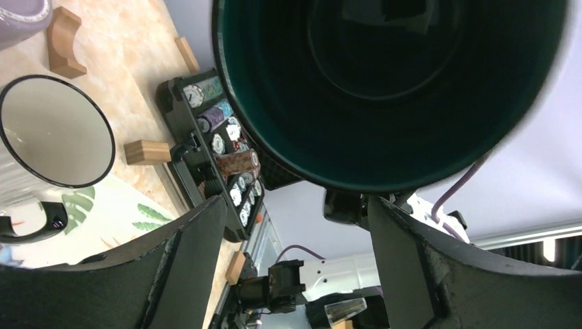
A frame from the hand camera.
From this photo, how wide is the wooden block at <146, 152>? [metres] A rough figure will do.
0.03 m
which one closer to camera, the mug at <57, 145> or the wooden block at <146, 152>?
the mug
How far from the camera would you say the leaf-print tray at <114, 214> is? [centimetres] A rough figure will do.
36 cm
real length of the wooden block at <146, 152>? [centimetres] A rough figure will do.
6 cm
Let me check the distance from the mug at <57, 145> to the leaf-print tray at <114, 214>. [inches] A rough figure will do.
5 in
